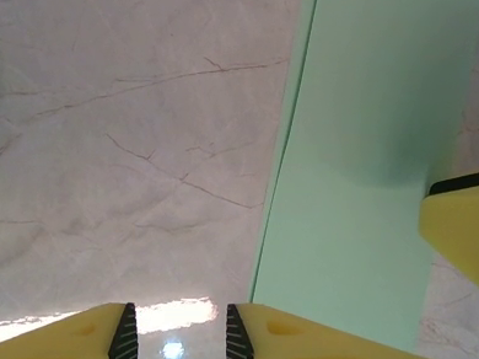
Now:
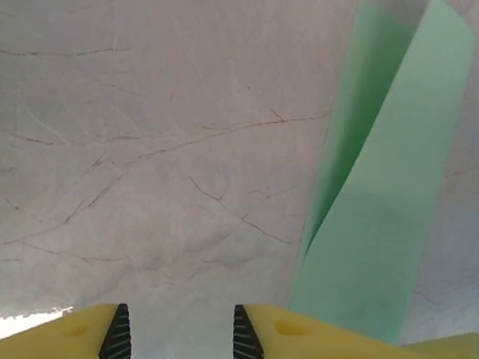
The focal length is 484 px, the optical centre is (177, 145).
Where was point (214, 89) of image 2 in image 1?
[126, 37]
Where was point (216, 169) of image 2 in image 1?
[140, 124]
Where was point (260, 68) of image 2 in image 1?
[185, 12]
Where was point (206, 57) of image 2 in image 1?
[112, 3]
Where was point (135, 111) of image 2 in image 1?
[29, 64]
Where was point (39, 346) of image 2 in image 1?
on the gripper
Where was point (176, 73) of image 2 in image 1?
[74, 22]
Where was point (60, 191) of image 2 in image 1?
out of view
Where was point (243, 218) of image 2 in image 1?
[183, 178]
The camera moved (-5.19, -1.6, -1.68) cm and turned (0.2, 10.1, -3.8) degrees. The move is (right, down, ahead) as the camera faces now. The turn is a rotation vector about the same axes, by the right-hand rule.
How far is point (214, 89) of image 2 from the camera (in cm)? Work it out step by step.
Match in image 1: (126, 37)
Lens distortion: small
Corrected for the turn = (126, 37) rotated by (-0.2, -10.1, 3.8) degrees = (45, 29)
Shift in x = 45 − 214 = -169 px
Pixels from centre = 45 − 177 = -132 px
Depth = (focal length × move right − pixels from centre × move ahead) / shift = (484 × (-5.19) − (-132) × (-1.68)) / (-169) = (-2511.96 − 221.76) / (-169) = -2733.72 / (-169) = 16.2 cm
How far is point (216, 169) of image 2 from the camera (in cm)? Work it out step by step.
Match in image 1: (140, 124)
Lens distortion: small
Corrected for the turn = (140, 124) rotated by (-0.2, -10.1, 3.8) degrees = (54, 120)
Shift in x = 54 − 216 = -162 px
Pixels from centre = 54 − 177 = -123 px
Depth = (focal length × move right − pixels from centre × move ahead) / shift = (484 × (-5.19) − (-123) × (-1.68)) / (-162) = (-2511.96 − 206.64) / (-162) = -2718.6 / (-162) = 16.8 cm
